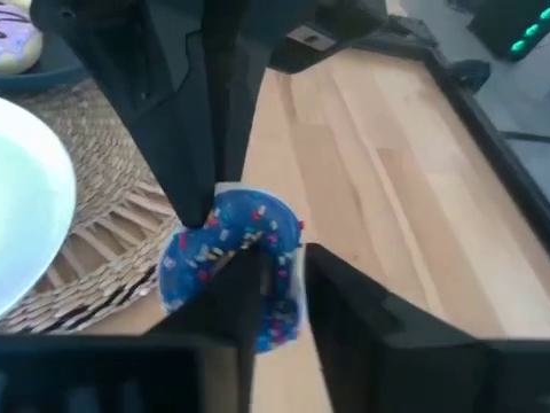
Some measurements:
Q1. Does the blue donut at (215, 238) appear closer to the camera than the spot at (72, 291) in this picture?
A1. Yes

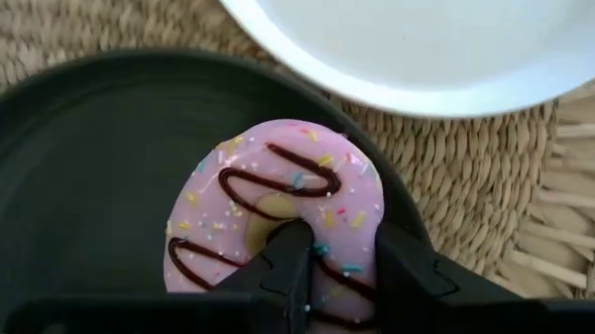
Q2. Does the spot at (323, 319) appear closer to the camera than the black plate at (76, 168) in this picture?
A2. Yes

